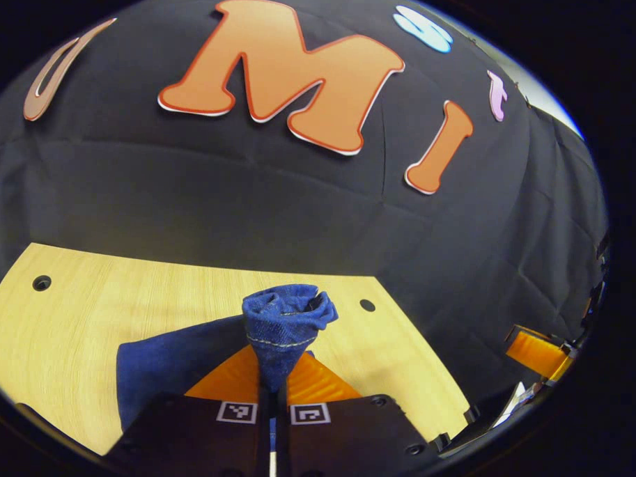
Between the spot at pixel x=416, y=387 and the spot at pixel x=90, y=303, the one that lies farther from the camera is the spot at pixel x=416, y=387.
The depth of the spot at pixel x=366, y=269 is 0.694 m.
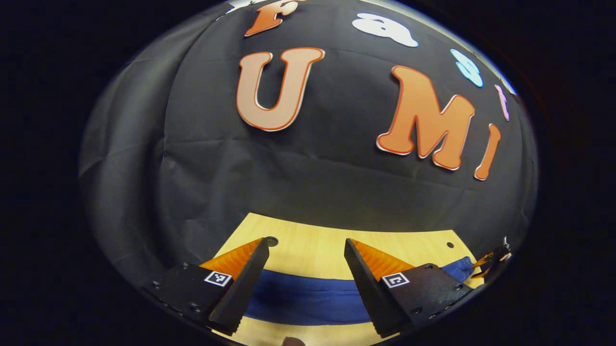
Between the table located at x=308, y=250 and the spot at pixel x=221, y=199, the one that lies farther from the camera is the spot at pixel x=221, y=199.
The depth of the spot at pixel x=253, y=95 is 0.388 m.
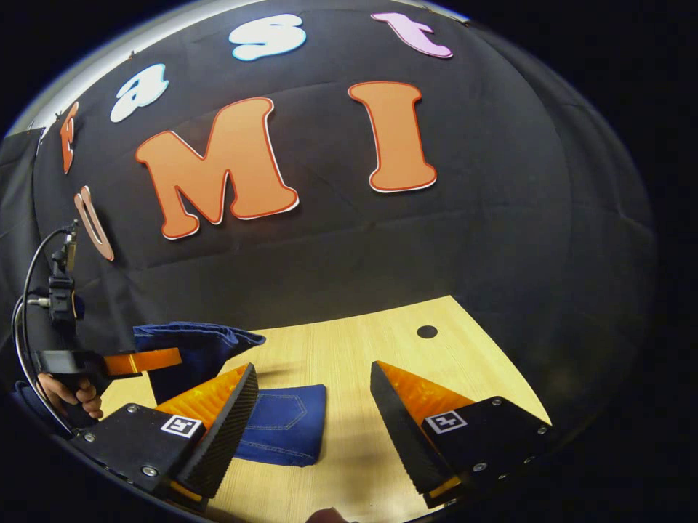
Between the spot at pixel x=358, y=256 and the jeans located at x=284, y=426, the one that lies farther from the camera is the spot at pixel x=358, y=256.
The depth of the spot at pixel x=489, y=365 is 0.413 m.
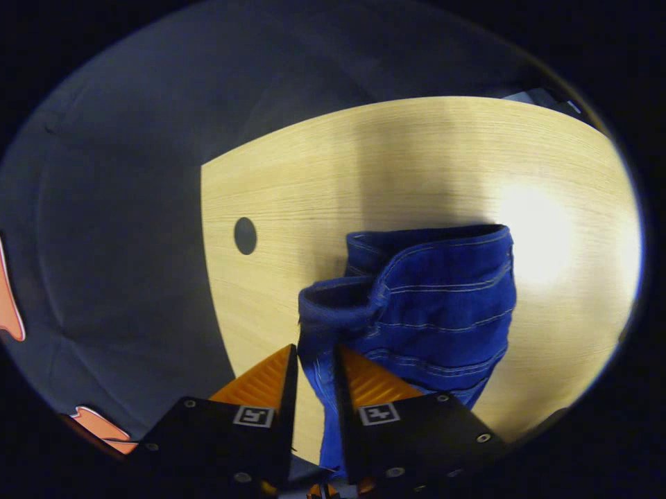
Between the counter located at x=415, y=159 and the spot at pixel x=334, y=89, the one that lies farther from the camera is the spot at pixel x=334, y=89.
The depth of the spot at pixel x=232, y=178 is 0.323 m.
